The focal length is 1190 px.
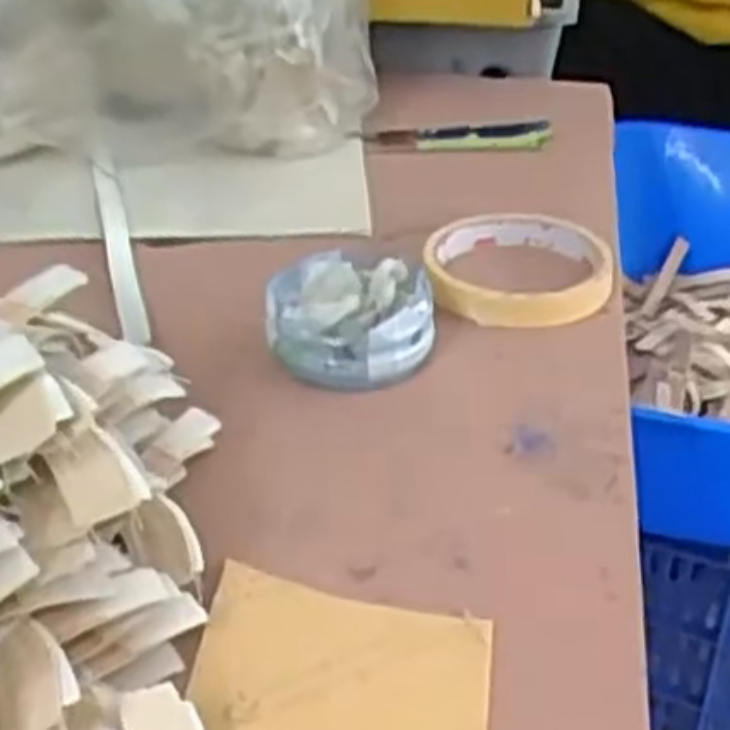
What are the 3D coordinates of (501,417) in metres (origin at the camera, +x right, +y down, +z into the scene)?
(0.055, 0.021, 0.480)

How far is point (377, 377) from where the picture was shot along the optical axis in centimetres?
49.3

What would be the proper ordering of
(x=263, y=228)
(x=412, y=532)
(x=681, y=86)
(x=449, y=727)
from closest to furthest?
(x=449, y=727)
(x=412, y=532)
(x=263, y=228)
(x=681, y=86)

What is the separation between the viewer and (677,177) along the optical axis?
1.21 m

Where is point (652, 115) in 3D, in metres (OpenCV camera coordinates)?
(0.283, -0.244, 1.187)

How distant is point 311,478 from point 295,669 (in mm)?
99

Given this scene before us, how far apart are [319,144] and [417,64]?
0.16 meters

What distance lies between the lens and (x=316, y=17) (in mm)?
659

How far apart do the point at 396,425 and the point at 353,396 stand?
0.080ft

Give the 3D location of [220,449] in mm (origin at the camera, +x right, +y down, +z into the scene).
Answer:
(-55, 32, 454)

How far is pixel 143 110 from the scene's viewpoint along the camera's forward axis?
28.75 inches

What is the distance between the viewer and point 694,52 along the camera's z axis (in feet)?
3.79

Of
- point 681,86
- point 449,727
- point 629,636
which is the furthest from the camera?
point 681,86

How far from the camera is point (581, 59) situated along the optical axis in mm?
1157

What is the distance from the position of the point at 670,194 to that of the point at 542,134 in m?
0.55

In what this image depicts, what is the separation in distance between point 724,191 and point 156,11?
722 millimetres

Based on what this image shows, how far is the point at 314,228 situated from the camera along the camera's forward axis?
2.042ft

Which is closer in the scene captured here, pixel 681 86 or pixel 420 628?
pixel 420 628

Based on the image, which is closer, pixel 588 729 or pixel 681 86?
pixel 588 729

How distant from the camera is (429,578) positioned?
0.40 m

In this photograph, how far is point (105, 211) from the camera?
63.2 cm

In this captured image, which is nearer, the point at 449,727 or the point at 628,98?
the point at 449,727

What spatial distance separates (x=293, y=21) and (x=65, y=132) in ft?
0.47
